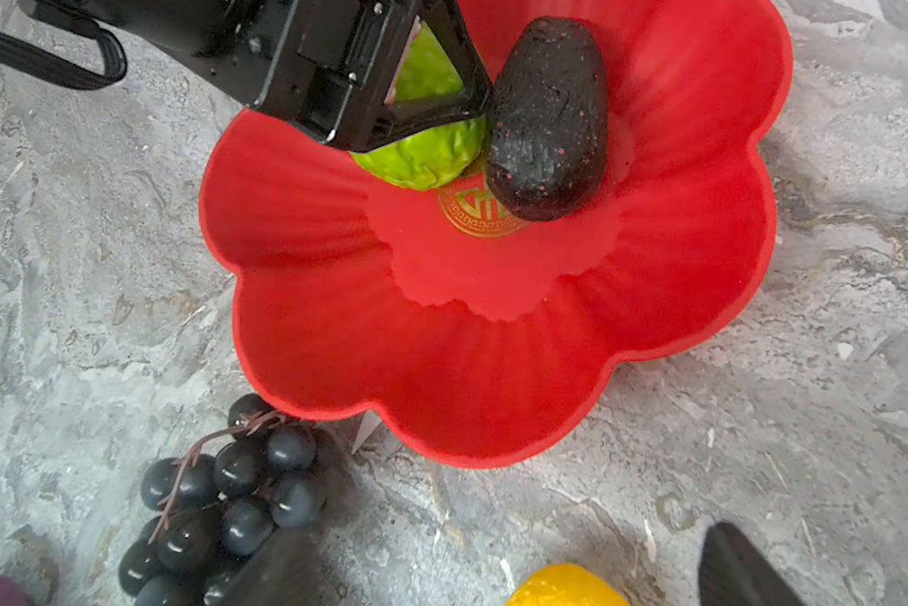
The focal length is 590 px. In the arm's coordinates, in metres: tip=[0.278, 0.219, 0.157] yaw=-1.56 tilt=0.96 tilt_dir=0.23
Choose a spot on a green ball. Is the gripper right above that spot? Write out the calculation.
Green ball: pixel (418, 163)
Spot straight below the gripper: (608, 543)
Offset right in the image: about -0.064 m
Offset up in the image: about 0.138 m
Image right, in the arm's axes = (cos(yaw), sin(yaw)) = (cos(-1.56), sin(-1.56)) = (0.011, -1.000)
Image up, in the arm's axes = (-sin(yaw), cos(yaw)) = (1.000, 0.011)
Move = offset right * image right + offset up * image up = -0.064 * (0.011, -1.000) + 0.138 * (1.000, 0.011) = (0.137, 0.066) m
Goal = tip + move = (0.278, 0.219) + (0.137, 0.066) = (0.415, 0.285) m
Distance to move = sqrt(0.137^2 + 0.066^2) = 0.152 m
Lined up (within 0.02 m)? 0.152 >= 0.02, so no
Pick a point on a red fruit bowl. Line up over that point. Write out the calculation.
Red fruit bowl: pixel (447, 316)
Spot straight below the gripper: (608, 543)
Offset right in the image: about -0.064 m
Offset up in the image: about 0.086 m
Image right, in the arm's axes = (cos(yaw), sin(yaw)) = (cos(-1.56), sin(-1.56)) = (0.011, -1.000)
Image up, in the arm's axes = (-sin(yaw), cos(yaw)) = (1.000, 0.011)
Move = offset right * image right + offset up * image up = -0.064 * (0.011, -1.000) + 0.086 * (1.000, 0.011) = (0.085, 0.065) m
Goal = tip + move = (0.278, 0.219) + (0.085, 0.065) = (0.363, 0.284) m
Distance to move = sqrt(0.085^2 + 0.065^2) = 0.107 m
Already lined up (within 0.02 m)? 0.107 >= 0.02, so no
